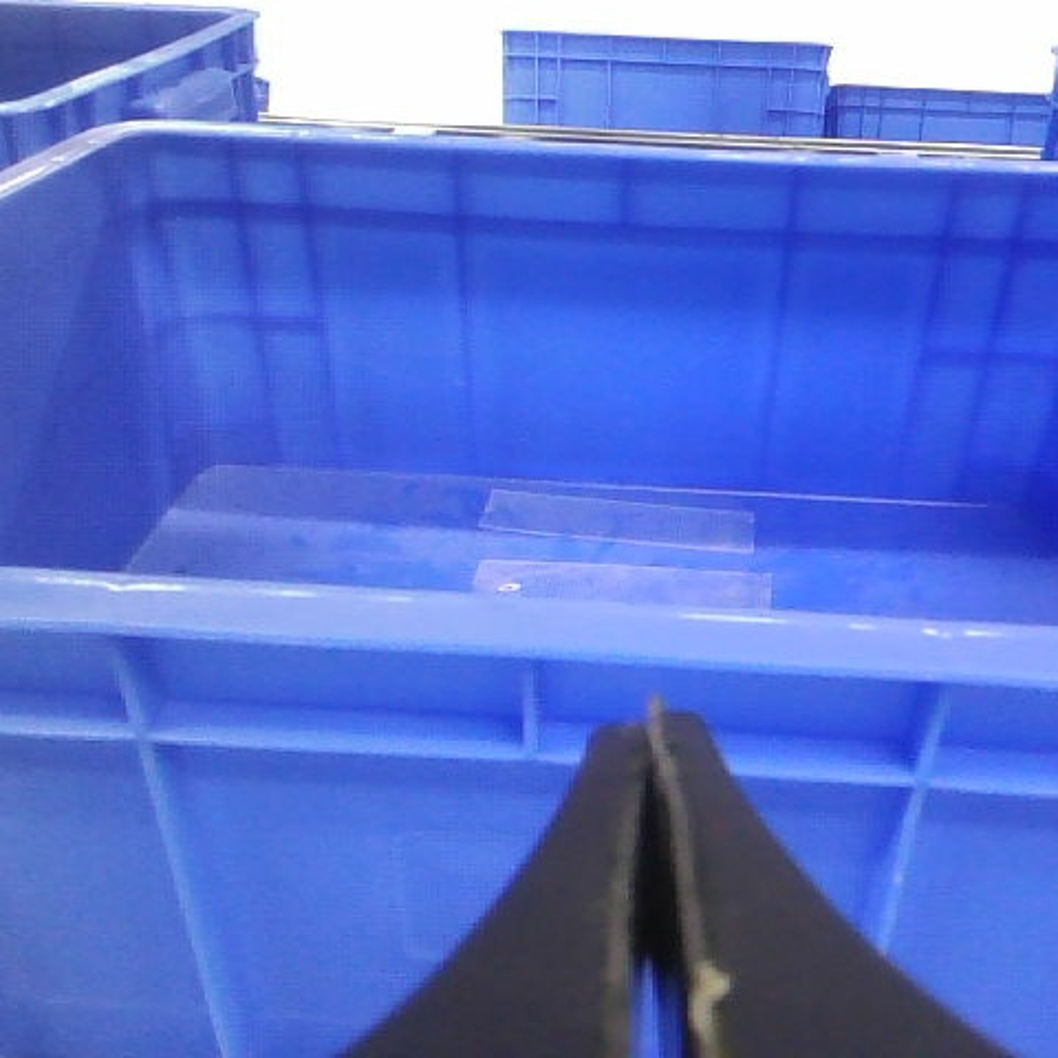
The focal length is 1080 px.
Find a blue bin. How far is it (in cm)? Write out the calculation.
Location: (563, 78)
Edges: (506, 77), (825, 91)
Apparent size = √((825 − 506)² + (91 − 77)²) = 319 px
Actual size ≈ 41.7 cm
Distance from the camera = focal length × actual size ÷ apparent size = 1080 × 41.7 ÷ 319 = 141.2 cm
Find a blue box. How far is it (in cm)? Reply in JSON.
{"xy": [862, 111], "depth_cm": 173.2}
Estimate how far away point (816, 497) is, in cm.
51.8
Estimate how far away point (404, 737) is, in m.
0.191
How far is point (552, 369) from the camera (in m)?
0.490
